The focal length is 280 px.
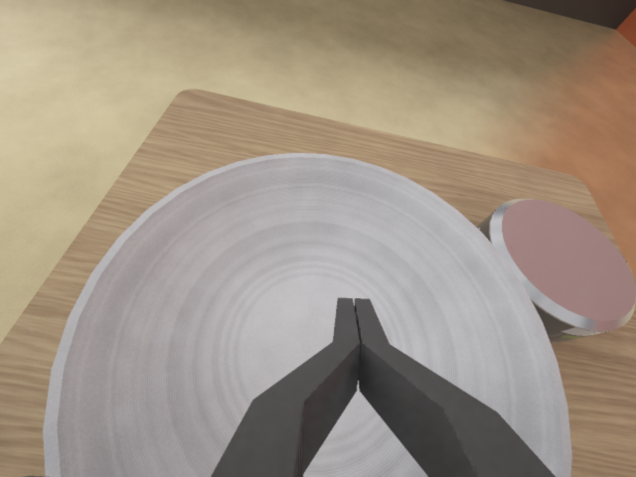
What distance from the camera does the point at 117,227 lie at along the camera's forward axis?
6.33 inches

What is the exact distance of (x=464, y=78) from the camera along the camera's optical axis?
332mm

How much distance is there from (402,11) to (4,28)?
17.65 inches

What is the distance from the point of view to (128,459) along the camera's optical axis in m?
0.087

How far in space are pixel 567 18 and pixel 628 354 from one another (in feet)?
2.175

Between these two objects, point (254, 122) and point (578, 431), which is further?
point (254, 122)

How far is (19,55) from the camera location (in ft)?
0.734

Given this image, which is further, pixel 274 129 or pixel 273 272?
pixel 274 129

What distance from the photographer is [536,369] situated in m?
0.112

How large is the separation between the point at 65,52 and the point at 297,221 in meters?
0.256

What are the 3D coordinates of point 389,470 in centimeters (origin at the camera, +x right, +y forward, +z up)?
(2.8, 11.3, -9.3)

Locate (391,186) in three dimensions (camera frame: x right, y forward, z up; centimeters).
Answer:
(3.9, 15.2, 2.8)

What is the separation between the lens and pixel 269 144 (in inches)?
8.54

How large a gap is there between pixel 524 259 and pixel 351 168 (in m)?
0.105

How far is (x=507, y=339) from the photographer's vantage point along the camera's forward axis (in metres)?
0.124

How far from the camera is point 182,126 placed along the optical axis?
21.1 cm

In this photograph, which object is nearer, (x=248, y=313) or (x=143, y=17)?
(x=248, y=313)
